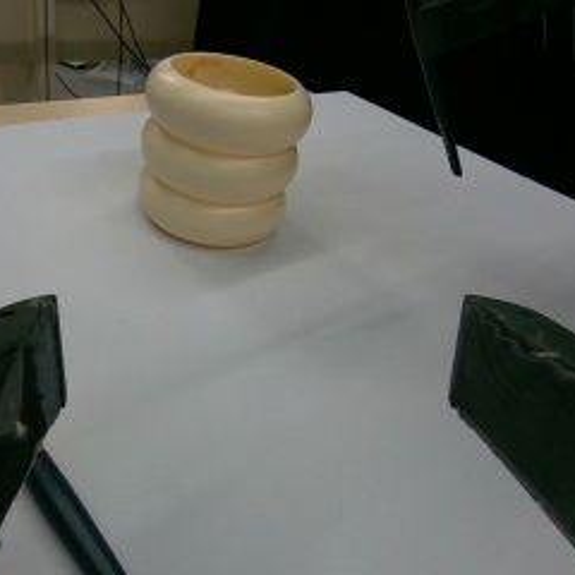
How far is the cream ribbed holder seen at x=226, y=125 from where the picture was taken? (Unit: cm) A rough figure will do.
28
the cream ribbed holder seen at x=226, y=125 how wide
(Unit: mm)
98
